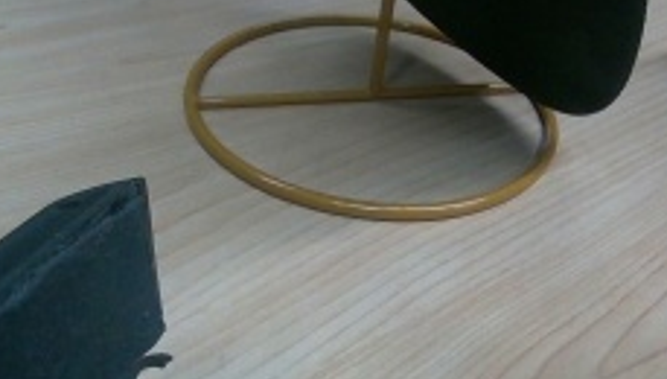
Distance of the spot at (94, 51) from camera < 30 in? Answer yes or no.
yes
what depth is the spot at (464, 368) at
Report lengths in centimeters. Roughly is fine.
17 cm
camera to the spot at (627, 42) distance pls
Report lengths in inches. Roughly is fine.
8 in
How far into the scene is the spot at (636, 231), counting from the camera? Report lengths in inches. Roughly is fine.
9 in
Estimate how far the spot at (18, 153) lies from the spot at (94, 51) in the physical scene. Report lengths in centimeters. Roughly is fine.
8 cm
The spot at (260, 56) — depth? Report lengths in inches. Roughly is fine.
12 in
